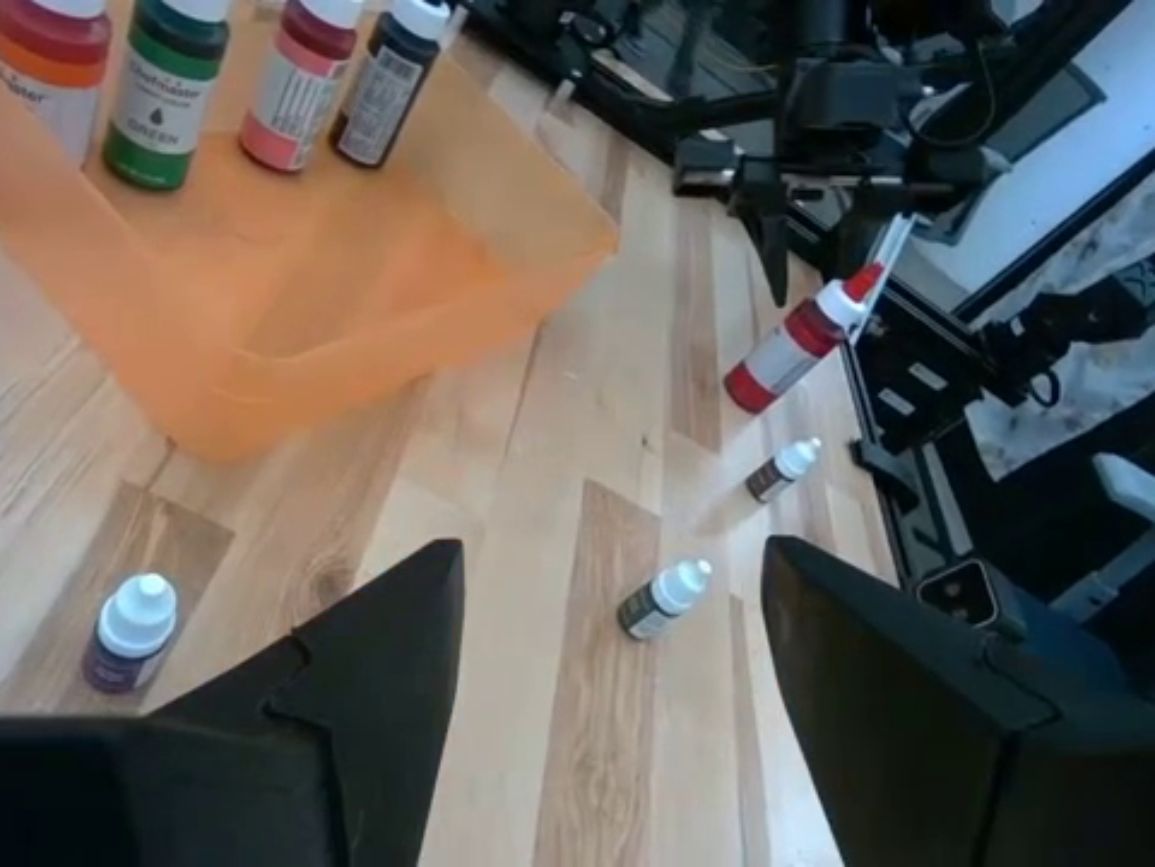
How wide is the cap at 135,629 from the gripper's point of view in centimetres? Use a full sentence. The cap at 135,629 is approximately 2.0 centimeters in width.
